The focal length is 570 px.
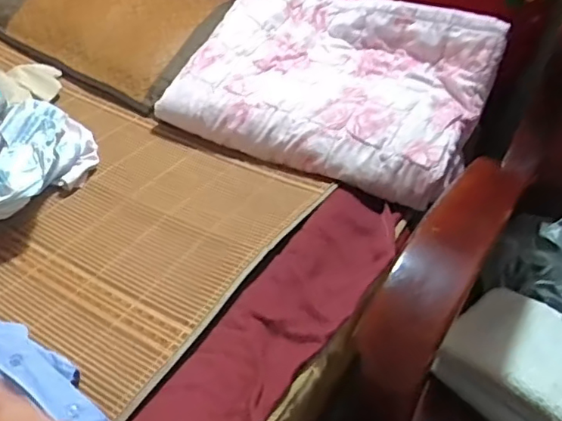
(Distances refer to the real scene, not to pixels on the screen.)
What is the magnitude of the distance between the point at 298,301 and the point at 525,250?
0.38 meters

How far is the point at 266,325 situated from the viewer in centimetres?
63.6

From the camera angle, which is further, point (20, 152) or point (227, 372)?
point (20, 152)

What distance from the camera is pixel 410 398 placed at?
21.41 inches

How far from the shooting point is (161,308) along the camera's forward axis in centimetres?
62.4

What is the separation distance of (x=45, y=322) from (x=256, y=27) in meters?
0.60

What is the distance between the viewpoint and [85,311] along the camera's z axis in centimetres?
61.6

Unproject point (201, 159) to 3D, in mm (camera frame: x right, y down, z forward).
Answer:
(-122, -78, 866)

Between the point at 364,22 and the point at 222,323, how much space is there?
59.2 centimetres

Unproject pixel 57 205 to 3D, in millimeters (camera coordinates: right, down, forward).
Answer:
(-307, -7, 757)

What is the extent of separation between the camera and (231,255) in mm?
688

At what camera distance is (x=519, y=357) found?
0.69 metres

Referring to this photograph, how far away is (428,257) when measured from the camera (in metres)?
0.62

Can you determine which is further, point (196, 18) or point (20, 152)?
point (196, 18)

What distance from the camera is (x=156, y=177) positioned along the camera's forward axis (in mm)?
825

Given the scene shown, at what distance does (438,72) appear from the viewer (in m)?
0.92

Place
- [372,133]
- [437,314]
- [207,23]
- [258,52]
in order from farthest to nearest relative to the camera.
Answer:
[207,23] > [258,52] > [372,133] > [437,314]

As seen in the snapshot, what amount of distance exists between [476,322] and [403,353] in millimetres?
220

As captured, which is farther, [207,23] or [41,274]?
[207,23]

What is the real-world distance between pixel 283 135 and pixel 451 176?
9.29 inches

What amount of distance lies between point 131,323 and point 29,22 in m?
0.78

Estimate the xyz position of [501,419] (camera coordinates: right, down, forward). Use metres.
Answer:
(0.246, 0.236, 0.685)

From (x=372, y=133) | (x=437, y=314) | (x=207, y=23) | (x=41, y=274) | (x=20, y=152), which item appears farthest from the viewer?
(x=207, y=23)
